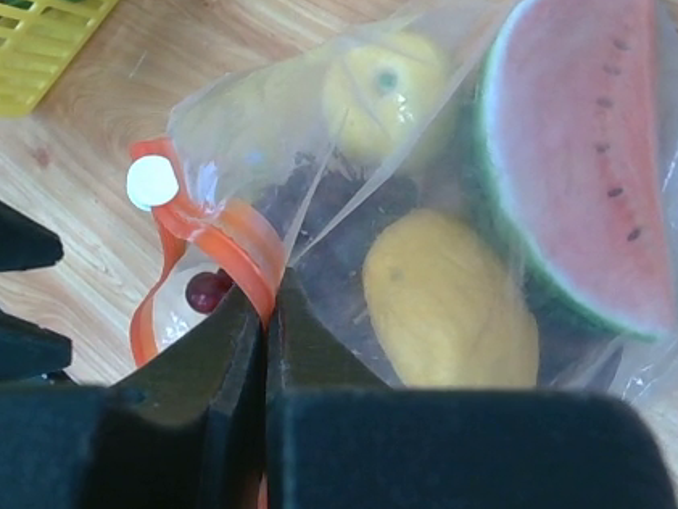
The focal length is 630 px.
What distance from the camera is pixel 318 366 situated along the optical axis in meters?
0.089

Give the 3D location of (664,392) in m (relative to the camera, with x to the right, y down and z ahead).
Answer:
(0.150, 0.063, 0.304)

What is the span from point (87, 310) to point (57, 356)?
0.229m

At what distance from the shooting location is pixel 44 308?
0.438 m

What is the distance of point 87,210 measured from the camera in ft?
1.381

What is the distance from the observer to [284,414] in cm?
3.4

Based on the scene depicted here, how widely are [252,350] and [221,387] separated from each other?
0.65 inches

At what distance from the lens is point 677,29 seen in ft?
0.961

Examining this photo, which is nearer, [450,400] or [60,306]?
[450,400]

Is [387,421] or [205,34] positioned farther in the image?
[205,34]

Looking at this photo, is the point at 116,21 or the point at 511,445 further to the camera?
the point at 116,21

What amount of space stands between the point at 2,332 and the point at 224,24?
10.01 inches

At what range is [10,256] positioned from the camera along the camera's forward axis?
9.05 inches

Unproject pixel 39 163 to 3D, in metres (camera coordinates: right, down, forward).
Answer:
(-0.217, -0.065, 0.436)

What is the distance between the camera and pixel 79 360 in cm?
42.8

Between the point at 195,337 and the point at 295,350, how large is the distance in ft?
0.056

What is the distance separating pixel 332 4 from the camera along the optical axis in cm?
35.2
